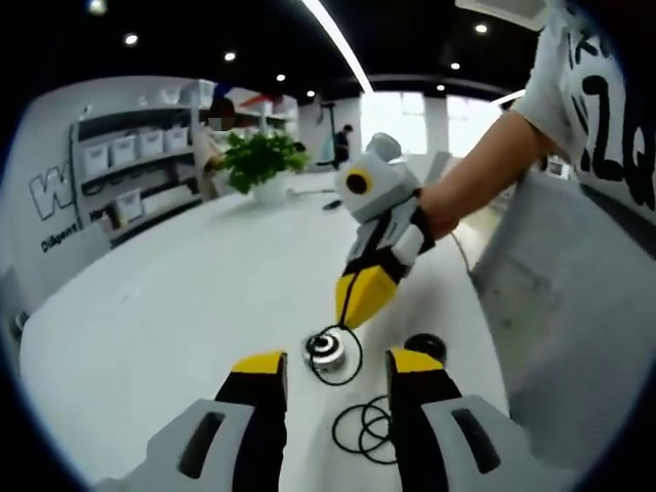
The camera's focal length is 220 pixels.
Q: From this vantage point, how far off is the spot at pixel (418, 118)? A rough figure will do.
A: The distance from the camera to the spot at pixel (418, 118) is 3.75 m.
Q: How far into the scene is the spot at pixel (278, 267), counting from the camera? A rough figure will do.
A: The z-distance from the camera to the spot at pixel (278, 267) is 0.36 m.
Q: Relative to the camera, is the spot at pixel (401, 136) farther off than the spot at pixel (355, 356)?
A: yep
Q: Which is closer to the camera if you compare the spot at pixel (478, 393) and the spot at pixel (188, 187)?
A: Comparing the spot at pixel (478, 393) with the spot at pixel (188, 187), the nearer to the camera is the spot at pixel (478, 393).
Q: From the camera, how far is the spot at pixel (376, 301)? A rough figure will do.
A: The spot at pixel (376, 301) is at a depth of 0.16 m.
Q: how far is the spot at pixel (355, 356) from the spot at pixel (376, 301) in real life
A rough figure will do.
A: The spot at pixel (376, 301) and the spot at pixel (355, 356) are 0.07 m apart.
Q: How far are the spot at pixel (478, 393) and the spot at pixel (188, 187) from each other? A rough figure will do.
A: The real-world distance between the spot at pixel (478, 393) and the spot at pixel (188, 187) is approximately 2.92 m.
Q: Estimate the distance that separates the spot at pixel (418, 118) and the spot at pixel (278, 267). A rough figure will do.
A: The segment joining the spot at pixel (418, 118) and the spot at pixel (278, 267) has a length of 4.84 m.
